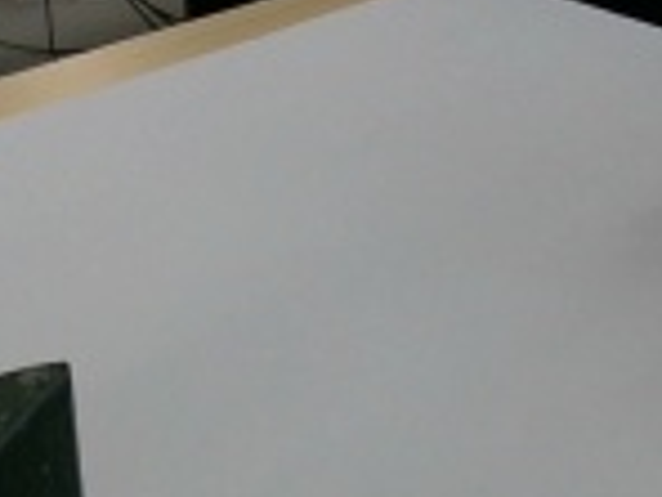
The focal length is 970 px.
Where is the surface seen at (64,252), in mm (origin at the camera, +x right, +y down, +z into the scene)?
(-108, 3, 398)

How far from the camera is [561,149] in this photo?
1.571 ft

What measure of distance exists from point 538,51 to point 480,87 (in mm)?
66

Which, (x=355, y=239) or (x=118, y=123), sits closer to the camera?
(x=355, y=239)

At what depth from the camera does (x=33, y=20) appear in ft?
8.212

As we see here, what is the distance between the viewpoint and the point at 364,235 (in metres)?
0.410

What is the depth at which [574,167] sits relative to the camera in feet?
1.522

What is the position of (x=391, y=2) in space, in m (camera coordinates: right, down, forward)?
(0.041, -0.162, 0.663)

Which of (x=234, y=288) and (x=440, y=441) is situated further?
(x=234, y=288)

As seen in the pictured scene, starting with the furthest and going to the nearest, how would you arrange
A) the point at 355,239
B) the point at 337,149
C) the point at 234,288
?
the point at 337,149
the point at 355,239
the point at 234,288

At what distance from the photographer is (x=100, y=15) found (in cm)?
252.0

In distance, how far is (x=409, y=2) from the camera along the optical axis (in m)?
0.663

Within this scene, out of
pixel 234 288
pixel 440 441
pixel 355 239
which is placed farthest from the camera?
pixel 355 239

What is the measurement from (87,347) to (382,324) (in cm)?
10.7

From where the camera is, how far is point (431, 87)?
1.773ft

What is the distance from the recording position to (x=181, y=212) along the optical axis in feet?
1.399

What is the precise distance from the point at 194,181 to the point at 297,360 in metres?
0.139

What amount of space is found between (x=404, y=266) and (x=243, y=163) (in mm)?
113

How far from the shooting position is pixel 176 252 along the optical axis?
39.9 cm

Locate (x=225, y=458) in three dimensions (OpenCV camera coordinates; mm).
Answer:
(-33, 66, 299)

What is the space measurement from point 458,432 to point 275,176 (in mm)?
183

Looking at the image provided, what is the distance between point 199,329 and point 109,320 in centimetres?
3.4

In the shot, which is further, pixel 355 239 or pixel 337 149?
pixel 337 149
